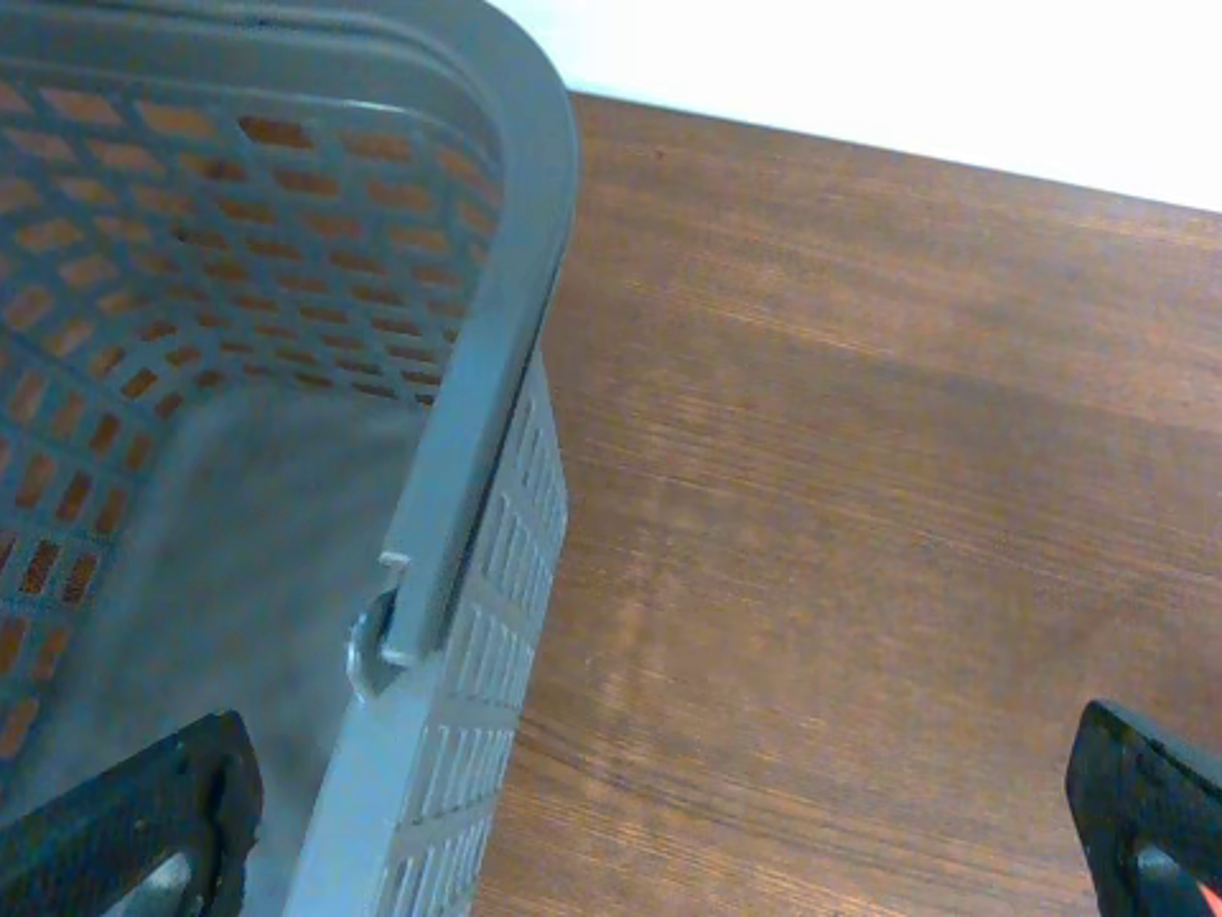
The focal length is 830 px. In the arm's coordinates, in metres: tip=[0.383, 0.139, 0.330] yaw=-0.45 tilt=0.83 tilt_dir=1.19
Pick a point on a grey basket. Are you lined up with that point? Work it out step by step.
Grey basket: pixel (212, 205)
Spot straight below the gripper: (716, 778)
Gap right in the picture ≈ -0.188 m
Gap up in the picture ≈ 0.201 m
Picture right, in the arm's axes = (cos(yaw), sin(yaw)) = (cos(-0.45), sin(-0.45)) = (0.900, -0.435)
Picture up, in the arm's axes = (-sin(yaw), cos(yaw)) = (0.435, 0.900)
Move = gap right × picture right + gap up × picture up = -0.188 × (0.900, -0.435) + 0.201 × (0.435, 0.900) = (-0.082, 0.263) m
Target = tip + move = (0.383, 0.139) + (-0.082, 0.263) = (0.301, 0.402) m
Distance to move = √((-0.082)² + 0.263²) = 0.275 m
Lined up (within 0.02 m)? 0.275 ≥ 0.02, so no
